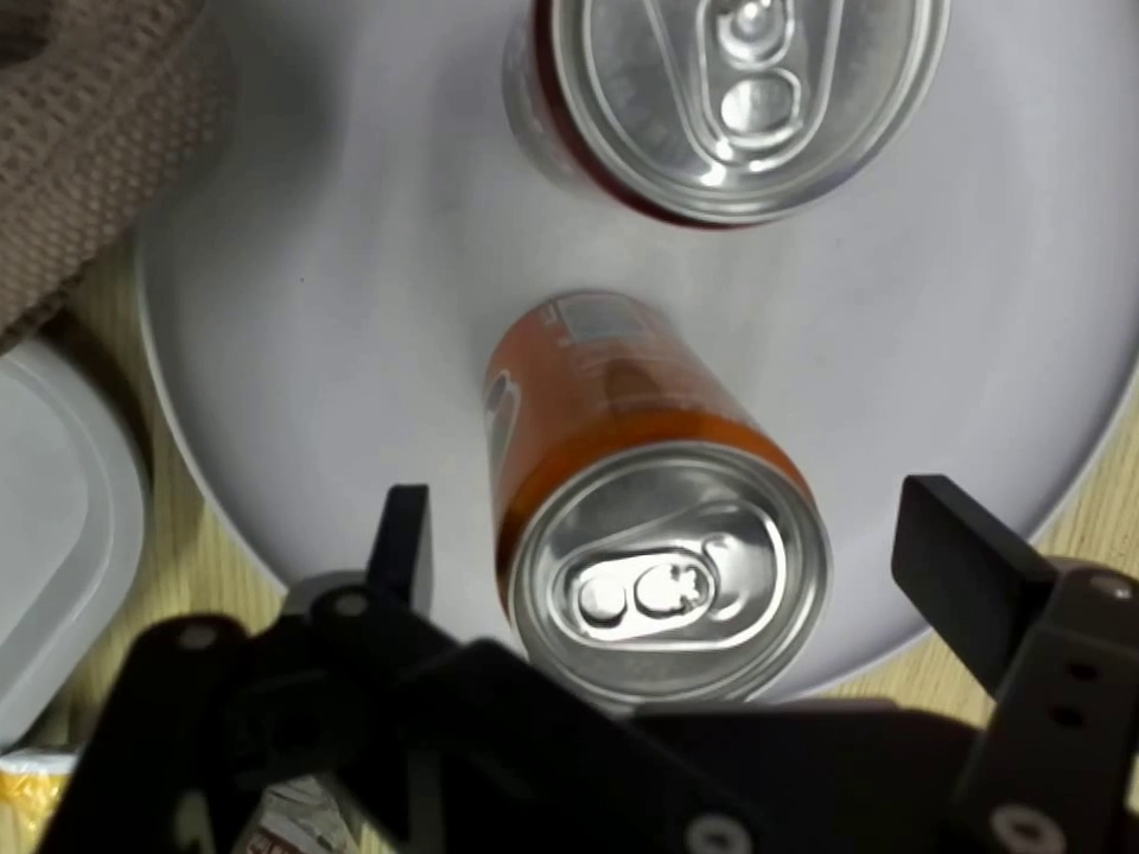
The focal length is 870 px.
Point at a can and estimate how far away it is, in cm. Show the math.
Position in the image: (660, 541)
Edges: (495, 512), (804, 481)
Apparent span = sqrt((804 - 495)^2 + (512 - 481)^2) = 311 px
Physical span ≈ 5.1 cm
Depth = focal length * physical span / apparent span = 870 * 5.1 / 311 = 14.3 cm
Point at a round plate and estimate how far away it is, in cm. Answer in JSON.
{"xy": [923, 322], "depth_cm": 23.9}
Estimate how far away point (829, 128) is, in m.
0.121
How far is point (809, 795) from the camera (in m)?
0.082
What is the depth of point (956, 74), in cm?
21.8
